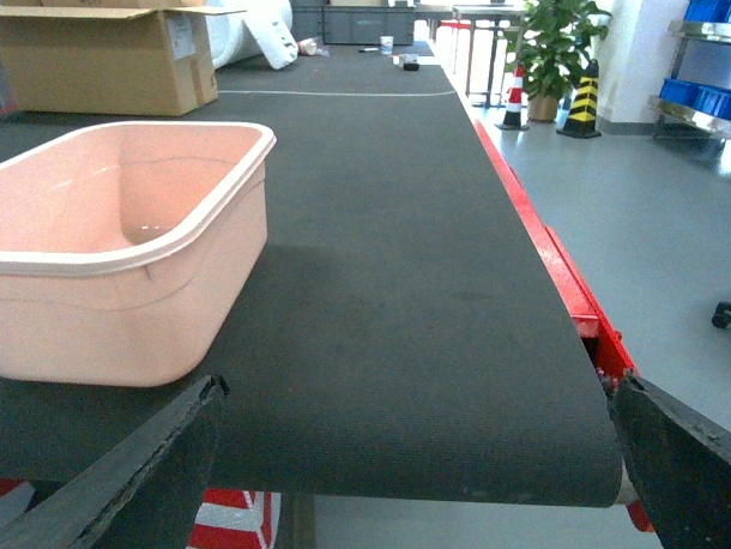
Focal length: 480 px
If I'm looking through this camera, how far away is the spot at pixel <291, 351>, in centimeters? 44.9 cm
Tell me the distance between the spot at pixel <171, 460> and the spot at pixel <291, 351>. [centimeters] 37.1 cm
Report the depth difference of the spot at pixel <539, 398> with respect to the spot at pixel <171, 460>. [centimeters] 31.6 cm
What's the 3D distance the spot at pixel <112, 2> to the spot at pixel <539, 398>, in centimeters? 132.1 cm
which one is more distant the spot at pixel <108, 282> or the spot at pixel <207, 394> the spot at pixel <108, 282>
